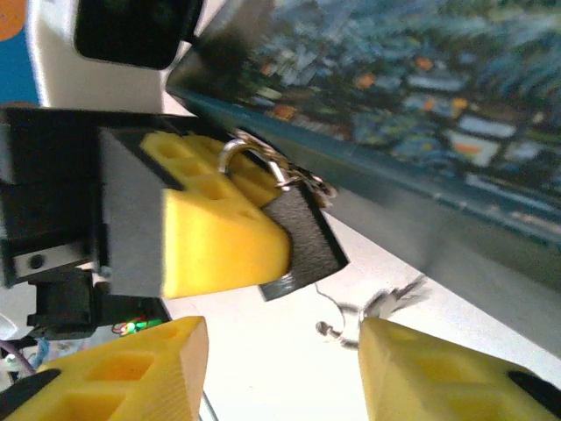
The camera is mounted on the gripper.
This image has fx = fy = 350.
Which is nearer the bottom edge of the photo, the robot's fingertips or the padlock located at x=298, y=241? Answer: the robot's fingertips
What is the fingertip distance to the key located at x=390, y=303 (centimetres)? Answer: 12.0 cm
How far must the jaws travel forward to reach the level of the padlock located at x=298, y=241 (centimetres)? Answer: 2.0 cm
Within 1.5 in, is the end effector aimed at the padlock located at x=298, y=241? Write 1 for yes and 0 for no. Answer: 1
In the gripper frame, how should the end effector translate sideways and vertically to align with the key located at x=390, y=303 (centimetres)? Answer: right by 6.1 cm and down by 6.2 cm
